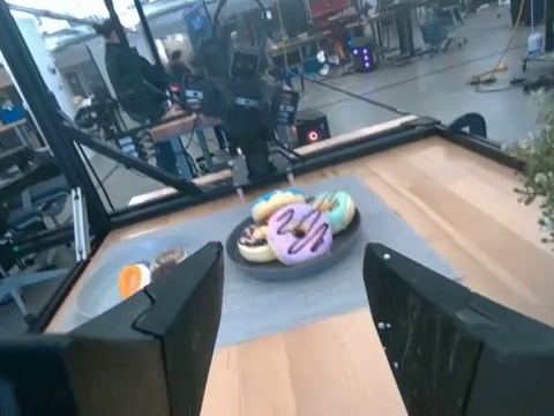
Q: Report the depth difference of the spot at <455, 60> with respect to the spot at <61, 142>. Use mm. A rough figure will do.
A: 2917 mm
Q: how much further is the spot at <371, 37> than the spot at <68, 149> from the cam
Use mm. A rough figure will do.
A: 3122 mm
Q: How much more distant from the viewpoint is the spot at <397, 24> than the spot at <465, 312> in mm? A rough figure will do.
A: 3738 mm
